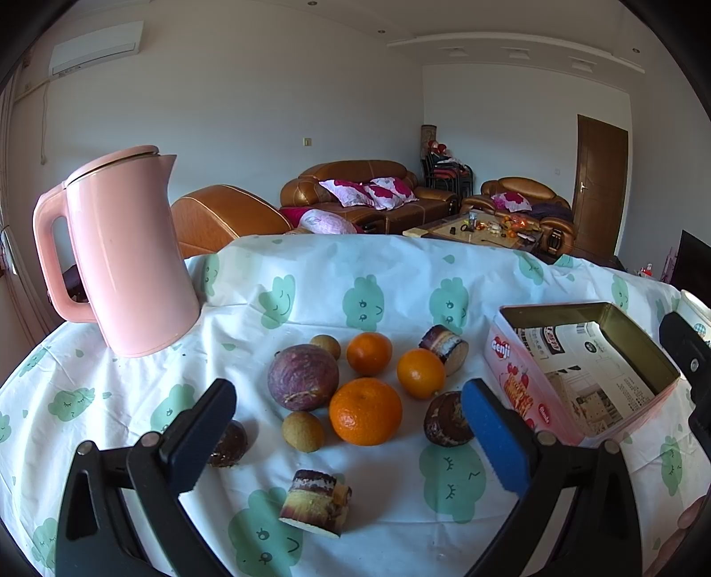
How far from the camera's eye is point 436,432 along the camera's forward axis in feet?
0.485

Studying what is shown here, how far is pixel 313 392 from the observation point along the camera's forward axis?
6.40 inches

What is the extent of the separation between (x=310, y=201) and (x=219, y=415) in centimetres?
243.7

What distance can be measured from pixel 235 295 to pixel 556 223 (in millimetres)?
3458

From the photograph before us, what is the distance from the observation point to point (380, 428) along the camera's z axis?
150 mm

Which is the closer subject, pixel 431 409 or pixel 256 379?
pixel 431 409

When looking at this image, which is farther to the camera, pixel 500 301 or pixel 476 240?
pixel 476 240

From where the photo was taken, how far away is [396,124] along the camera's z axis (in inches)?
131.48

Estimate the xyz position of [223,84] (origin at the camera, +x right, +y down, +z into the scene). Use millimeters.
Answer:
(-1074, -1897, 1595)

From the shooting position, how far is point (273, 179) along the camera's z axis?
7.785ft

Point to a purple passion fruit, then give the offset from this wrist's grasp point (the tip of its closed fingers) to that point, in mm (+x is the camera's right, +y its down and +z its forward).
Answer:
(303, 376), offset (-27, 11, 34)

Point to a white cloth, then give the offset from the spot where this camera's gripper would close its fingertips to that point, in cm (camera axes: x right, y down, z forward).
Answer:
(400,284), offset (5.8, -5.5, 16.2)

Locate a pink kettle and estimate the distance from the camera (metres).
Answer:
[120,253], 0.197 metres

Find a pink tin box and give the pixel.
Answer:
(578,373)

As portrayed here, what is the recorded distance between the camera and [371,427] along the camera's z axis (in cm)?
14.9

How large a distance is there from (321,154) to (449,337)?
2992 mm

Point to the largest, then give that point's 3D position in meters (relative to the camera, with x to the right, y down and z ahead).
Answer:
(365, 411), at (0.011, 0.064, 0.153)

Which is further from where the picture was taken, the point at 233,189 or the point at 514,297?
the point at 233,189

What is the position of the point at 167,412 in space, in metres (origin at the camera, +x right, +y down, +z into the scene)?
(-0.142, 0.085, 0.167)

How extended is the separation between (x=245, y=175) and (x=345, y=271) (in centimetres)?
235.2

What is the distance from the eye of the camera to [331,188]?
232.6cm

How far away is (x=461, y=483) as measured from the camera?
0.424ft
